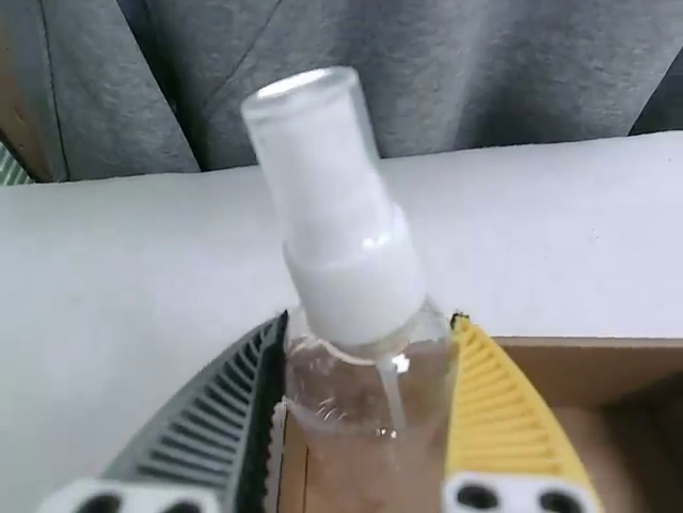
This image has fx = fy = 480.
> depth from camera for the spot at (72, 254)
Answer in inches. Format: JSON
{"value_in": 10.4}
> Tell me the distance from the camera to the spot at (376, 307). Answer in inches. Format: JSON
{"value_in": 4.1}
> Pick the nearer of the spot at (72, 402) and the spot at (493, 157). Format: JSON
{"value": "spot at (72, 402)"}
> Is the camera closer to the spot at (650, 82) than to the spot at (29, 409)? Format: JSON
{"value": false}
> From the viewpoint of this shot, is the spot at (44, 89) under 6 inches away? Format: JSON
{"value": false}
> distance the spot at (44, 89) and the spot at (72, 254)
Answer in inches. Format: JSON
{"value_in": 4.3}
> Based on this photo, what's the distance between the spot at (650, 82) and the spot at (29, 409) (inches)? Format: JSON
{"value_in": 15.1}
